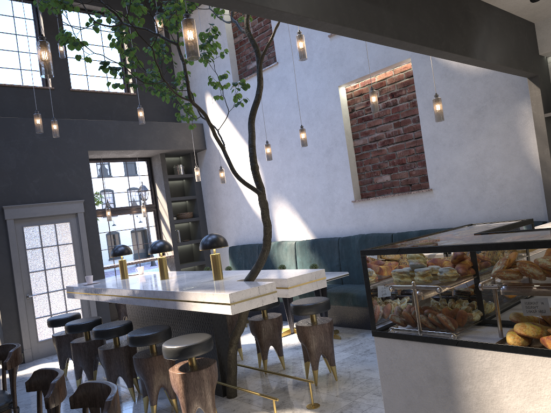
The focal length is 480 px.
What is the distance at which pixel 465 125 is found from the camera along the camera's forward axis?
5285 mm

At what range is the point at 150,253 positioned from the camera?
4929 millimetres

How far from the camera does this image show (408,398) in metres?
2.35

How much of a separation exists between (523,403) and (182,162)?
8.25 metres

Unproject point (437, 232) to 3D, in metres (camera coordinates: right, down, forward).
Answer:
(1.00, 0.13, 2.94)

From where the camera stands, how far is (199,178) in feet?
25.1

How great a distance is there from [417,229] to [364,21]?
3623mm

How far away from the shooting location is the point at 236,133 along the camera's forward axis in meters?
8.35

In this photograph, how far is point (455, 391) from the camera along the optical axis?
2153mm

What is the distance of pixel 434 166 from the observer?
5608 millimetres

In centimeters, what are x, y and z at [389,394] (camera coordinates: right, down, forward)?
(58, 93, 243)

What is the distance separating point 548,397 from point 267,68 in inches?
258

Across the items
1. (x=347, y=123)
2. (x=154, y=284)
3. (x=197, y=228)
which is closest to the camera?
(x=154, y=284)

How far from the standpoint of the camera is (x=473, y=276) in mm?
2038

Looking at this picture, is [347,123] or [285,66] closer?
[347,123]

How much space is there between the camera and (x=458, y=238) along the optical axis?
2.42m

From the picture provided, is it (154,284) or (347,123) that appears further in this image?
(347,123)

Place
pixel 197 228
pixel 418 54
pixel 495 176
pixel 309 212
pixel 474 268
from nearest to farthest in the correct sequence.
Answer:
pixel 474 268 < pixel 495 176 < pixel 418 54 < pixel 309 212 < pixel 197 228

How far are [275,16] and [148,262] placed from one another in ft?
23.7

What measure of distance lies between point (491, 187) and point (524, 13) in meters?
1.77

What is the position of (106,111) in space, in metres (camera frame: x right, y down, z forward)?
(-3.05, -1.80, 8.64)

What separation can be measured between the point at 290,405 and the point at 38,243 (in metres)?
4.87

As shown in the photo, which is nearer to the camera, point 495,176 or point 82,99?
point 495,176
